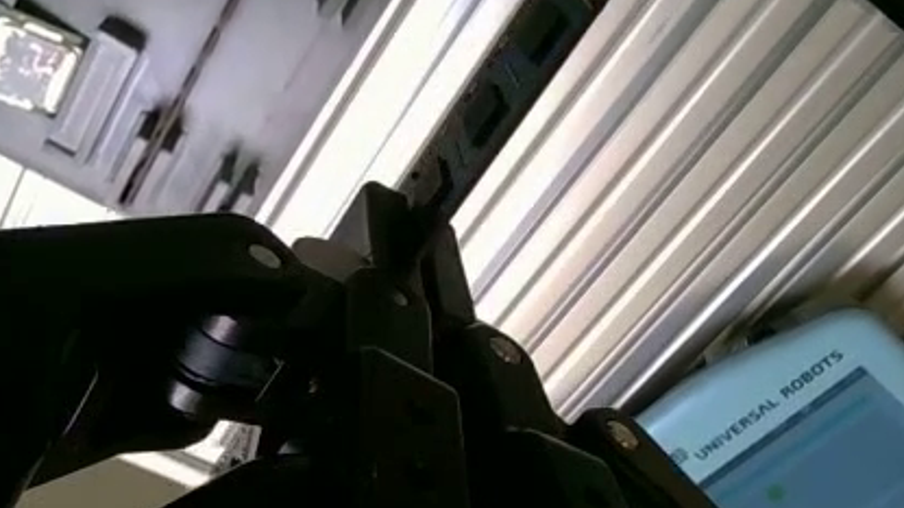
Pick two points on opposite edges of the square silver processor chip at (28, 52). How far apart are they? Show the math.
Real size ≈ 3.5 cm
Edges: (6, 103), (42, 21)
Apparent size = sqrt((42 - 6)^2 + (103 - 21)^2) = 90 px
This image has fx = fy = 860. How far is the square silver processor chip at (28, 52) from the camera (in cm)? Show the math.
Depth = focal length * real size / apparent size = 860 * 3.5 / 90 = 33.4 cm
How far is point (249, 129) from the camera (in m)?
0.352
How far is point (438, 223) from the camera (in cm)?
14.4
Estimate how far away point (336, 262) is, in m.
0.126
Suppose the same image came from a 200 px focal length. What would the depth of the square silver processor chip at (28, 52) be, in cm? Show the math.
Depth = focal length * real size / apparent size = 200 * 3.5 / 90 = 7.8 cm
